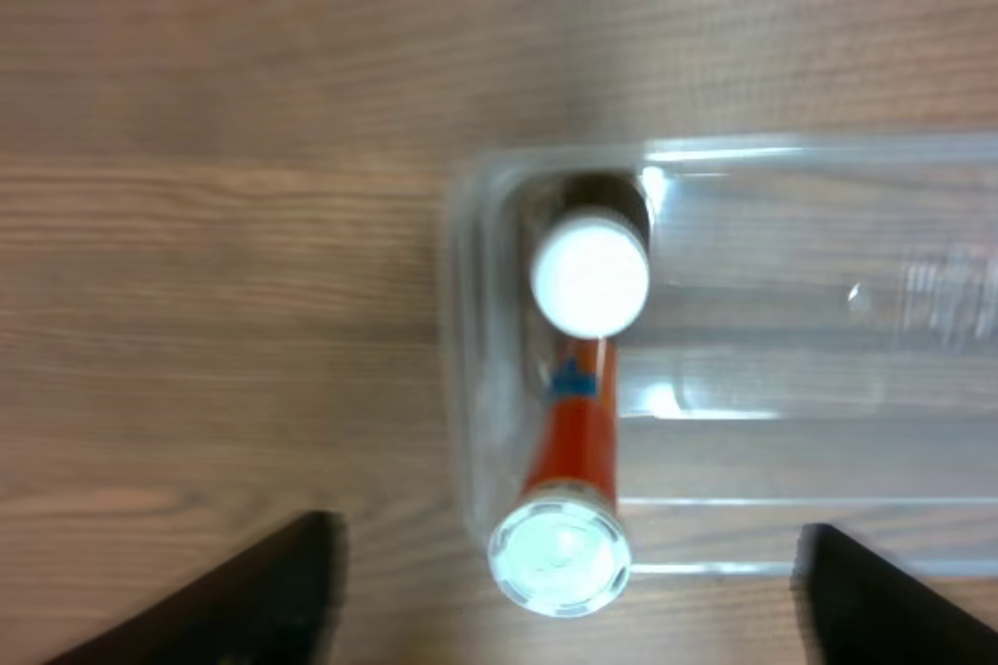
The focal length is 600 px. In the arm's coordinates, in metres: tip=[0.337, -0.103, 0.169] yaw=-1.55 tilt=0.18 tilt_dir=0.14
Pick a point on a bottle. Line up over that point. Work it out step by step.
Bottle: at (562, 544)
Spot straight below the gripper: (575, 300)
Offset right in the image ≈ -0.002 m
Offset up in the image ≈ -0.029 m
Image right, in the arm's axes = (cos(yaw), sin(yaw)) = (cos(-1.55), sin(-1.55)) = (0.021, -1.000)
Image up, in the arm's axes = (-sin(yaw), cos(yaw)) = (1.000, 0.021)
Move = offset right × image right + offset up × image up = -0.002 × (0.021, -1.000) + (-0.029) × (1.000, 0.021) = (-0.029, 0.001) m
Goal = tip + move = (0.337, -0.103) + (-0.029, 0.001) = (0.308, -0.102) m
Length of the move = √((-0.029)² + 0.001²) = 0.029 m
Lined up already (within 0.02 m)? 0.029 ≥ 0.02, so no
